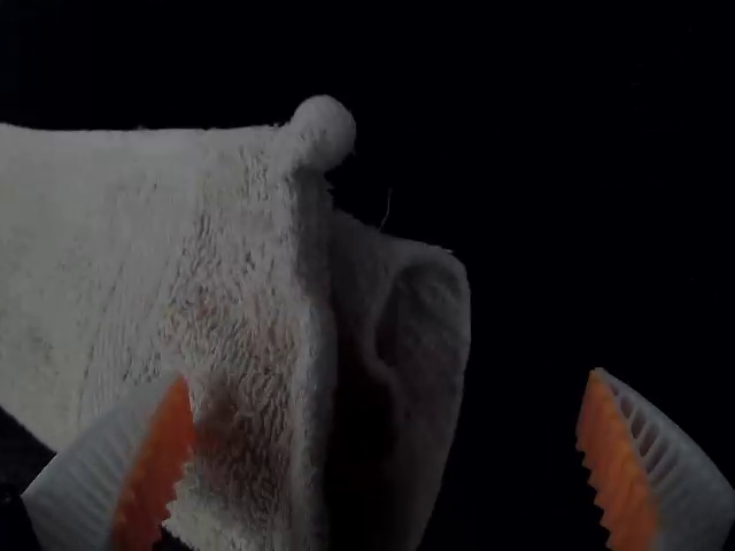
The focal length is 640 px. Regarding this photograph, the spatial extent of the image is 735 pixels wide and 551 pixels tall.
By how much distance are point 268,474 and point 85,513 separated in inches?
1.98

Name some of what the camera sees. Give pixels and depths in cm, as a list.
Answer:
- towel (242, 264): 14.4 cm

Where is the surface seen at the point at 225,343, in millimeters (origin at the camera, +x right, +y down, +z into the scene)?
(-35, 13, 143)

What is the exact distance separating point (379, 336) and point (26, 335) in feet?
0.404

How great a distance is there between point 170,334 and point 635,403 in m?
0.111

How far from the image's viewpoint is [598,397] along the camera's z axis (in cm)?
12.5

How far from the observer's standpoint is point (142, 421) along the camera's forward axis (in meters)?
0.119

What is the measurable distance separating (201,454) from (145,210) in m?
0.068

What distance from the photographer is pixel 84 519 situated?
0.299ft

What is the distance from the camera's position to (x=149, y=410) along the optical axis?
0.401 ft

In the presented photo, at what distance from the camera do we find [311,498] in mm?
130

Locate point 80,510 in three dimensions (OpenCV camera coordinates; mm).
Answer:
(-52, 39, 93)

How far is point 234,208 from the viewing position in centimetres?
14.6

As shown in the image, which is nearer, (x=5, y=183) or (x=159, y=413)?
(x=159, y=413)

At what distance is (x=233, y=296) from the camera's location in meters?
0.144

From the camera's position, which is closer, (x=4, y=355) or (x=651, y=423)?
(x=651, y=423)

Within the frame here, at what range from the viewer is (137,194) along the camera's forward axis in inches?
6.51
